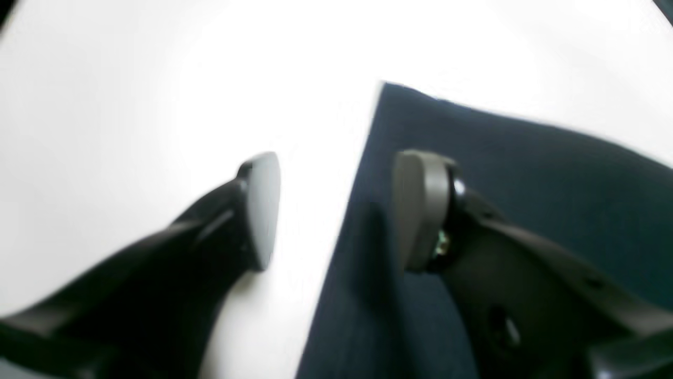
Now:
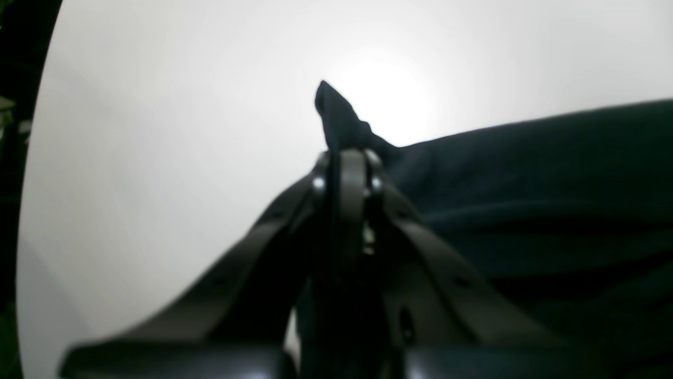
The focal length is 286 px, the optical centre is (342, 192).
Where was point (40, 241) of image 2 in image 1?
out of view
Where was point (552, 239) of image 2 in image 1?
out of view
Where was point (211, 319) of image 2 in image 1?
on the gripper
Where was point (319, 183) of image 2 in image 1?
moved
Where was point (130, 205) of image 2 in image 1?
out of view
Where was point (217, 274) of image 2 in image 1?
on the gripper
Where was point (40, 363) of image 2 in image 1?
out of view
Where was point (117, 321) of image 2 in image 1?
out of view
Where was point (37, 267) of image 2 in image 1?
out of view
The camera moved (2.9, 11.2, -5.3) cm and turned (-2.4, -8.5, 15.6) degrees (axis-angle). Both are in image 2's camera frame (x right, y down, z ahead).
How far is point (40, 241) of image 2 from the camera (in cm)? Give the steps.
Match in image 1: out of view, so can't triangulate
Estimated depth ≈ 22.2 cm
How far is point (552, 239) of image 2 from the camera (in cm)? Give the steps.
Match in image 1: out of view, so can't triangulate
Estimated depth ≈ 15.0 cm
